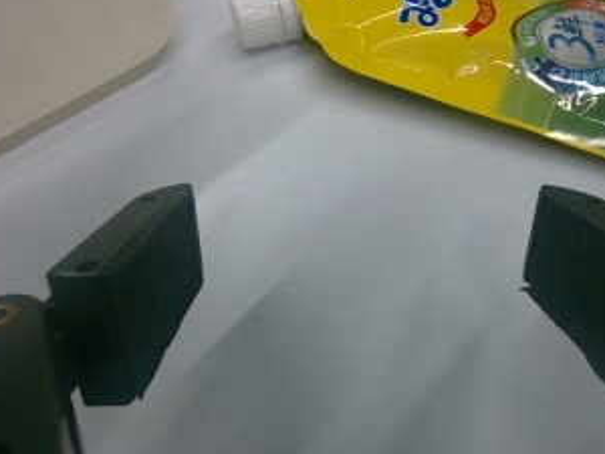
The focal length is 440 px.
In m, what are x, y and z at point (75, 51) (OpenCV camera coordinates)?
(-0.069, -0.053, 0.139)

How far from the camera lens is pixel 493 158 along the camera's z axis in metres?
0.138

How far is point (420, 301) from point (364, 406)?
0.101ft

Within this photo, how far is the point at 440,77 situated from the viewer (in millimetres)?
144

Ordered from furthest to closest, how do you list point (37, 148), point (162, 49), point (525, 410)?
point (162, 49), point (37, 148), point (525, 410)

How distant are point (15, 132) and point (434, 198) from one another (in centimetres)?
13.2

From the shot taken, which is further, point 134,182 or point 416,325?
point 134,182

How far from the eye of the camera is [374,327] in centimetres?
11.1

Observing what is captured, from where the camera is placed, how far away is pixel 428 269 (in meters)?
0.119

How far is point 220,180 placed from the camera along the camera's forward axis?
138 millimetres

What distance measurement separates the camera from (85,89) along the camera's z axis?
0.485 feet

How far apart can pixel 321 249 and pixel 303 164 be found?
1.23 inches

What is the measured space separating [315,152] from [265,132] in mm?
19

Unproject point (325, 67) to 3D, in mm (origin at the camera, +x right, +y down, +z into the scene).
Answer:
(9, -60, 164)

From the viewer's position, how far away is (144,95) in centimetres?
15.9

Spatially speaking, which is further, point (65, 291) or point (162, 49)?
point (162, 49)

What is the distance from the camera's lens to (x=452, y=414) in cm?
9.9

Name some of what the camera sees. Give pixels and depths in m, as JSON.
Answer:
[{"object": "pouch", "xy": [563, 57], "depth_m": 0.136}]
